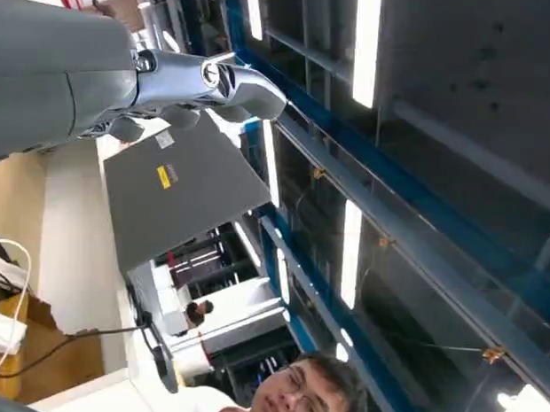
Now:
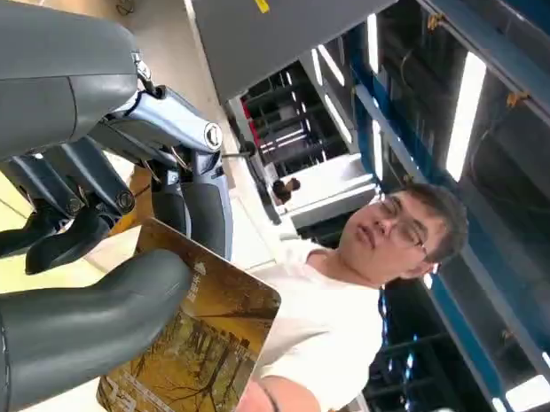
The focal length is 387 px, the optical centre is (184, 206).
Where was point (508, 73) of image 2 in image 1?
[378, 220]
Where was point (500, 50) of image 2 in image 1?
[369, 201]
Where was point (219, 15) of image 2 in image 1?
[128, 180]
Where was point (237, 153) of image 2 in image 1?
[133, 326]
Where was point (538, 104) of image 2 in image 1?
[403, 248]
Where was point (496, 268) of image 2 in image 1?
[393, 394]
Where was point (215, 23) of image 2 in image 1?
[123, 187]
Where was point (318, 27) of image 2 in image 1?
[209, 212]
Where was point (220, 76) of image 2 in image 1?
[123, 242]
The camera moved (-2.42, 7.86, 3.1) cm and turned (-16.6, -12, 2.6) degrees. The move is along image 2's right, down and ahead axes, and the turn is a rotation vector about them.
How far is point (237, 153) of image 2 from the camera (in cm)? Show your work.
In image 1: (133, 326)
Lens distortion: small
Corrected for the turn = (133, 326) rotated by (16.6, 12, -2.6) degrees = (218, 210)
Shift in y = 210 - 153 = 57 px
Pixels from centre = 210 - 206 = 4 px
Depth = (focal length * move down - pixels from centre * move ahead) / shift = (387 * 7.86 - 4 * 3.1) / 57 = (3041.82 - 12.4) / 57 = 3029.42 / 57 = 53.1 cm
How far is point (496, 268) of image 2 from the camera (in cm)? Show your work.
In image 1: (393, 394)
Lens distortion: small
Corrected for the turn = (393, 394) rotated by (16.6, 12, -2.6) degrees = (492, 274)
Shift in y = 274 - 268 = 6 px, too small to triangulate
Depth: about 336.6 cm
